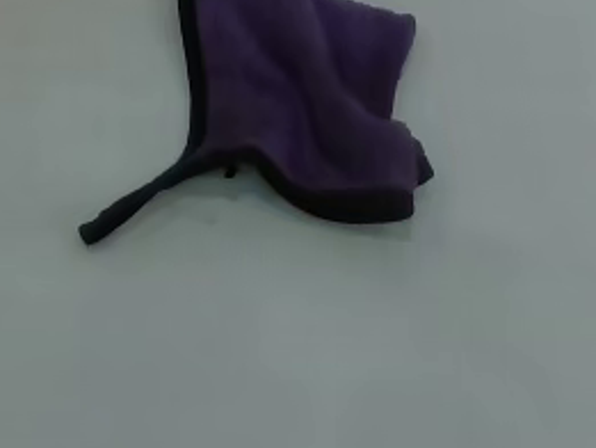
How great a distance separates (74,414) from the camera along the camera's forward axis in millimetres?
506

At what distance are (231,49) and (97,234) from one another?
102 mm

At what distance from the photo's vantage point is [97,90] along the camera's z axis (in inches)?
23.16

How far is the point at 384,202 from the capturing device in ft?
1.777

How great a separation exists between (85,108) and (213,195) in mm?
69

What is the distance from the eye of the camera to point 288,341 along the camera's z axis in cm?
52.5

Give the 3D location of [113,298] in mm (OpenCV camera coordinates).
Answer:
(-71, 29, 533)

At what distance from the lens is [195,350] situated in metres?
0.522

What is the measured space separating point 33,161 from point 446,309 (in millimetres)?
178

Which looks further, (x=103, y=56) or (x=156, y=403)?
(x=103, y=56)

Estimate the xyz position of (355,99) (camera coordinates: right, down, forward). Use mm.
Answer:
(23, -51, 568)

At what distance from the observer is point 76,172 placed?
0.565 meters

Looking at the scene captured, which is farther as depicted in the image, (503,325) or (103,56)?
(103,56)

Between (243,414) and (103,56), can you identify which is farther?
(103,56)

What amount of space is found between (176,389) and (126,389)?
0.019m

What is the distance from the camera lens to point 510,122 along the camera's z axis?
58.6cm

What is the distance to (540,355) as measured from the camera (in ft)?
1.726

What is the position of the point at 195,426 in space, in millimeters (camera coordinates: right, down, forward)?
(-38, 74, 505)

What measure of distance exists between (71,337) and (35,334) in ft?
0.045

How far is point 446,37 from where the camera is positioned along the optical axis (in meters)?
0.610

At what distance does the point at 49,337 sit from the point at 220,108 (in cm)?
11.9
